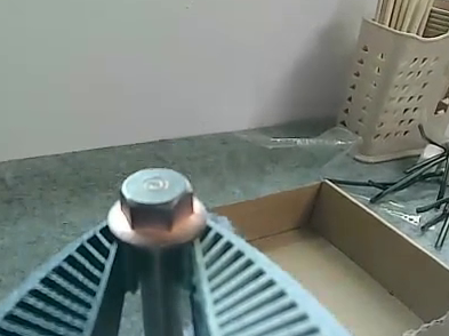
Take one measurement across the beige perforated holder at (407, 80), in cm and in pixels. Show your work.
Real span ≈ 15.4 cm
Edge pixels: (392, 158), (422, 37)
Apparent span = √((422 − 392)² + (158 − 37)²) = 125 px
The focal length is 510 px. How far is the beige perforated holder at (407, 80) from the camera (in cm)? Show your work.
Distance from the camera = focal length × real span ÷ apparent span = 510 × 15.4 ÷ 125 = 62.8 cm
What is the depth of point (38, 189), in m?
0.486
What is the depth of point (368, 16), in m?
0.673
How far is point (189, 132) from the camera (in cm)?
62.1
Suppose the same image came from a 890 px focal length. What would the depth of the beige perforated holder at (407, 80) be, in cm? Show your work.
Distance from the camera = focal length × real span ÷ apparent span = 890 × 15.4 ÷ 125 = 109.6 cm
